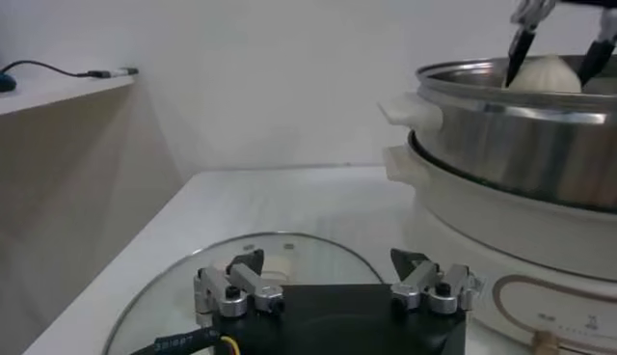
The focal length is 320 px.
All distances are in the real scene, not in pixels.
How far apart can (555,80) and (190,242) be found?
48.5 centimetres

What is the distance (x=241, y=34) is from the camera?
1.918 feet

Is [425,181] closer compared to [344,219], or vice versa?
[425,181]

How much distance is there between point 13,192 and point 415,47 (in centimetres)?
95.1

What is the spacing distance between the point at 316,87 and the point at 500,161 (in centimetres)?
44.0

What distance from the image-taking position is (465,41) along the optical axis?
0.562 m

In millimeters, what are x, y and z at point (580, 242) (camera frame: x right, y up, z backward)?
(189, -43, -220)

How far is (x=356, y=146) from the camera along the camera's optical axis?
662mm

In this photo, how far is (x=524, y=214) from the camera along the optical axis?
23.3 centimetres

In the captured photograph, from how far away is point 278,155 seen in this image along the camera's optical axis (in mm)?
681

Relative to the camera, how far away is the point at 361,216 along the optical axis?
19.41 inches

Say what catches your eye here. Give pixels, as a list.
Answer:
- glass lid (173, 288)

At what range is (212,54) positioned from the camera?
603 mm

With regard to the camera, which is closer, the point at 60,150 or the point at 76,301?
the point at 76,301

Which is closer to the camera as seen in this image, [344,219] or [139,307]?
[139,307]

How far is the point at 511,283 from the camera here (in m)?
0.259

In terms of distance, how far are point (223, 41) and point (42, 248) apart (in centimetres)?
71.6

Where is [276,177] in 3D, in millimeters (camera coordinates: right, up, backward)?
(-72, 7, -649)
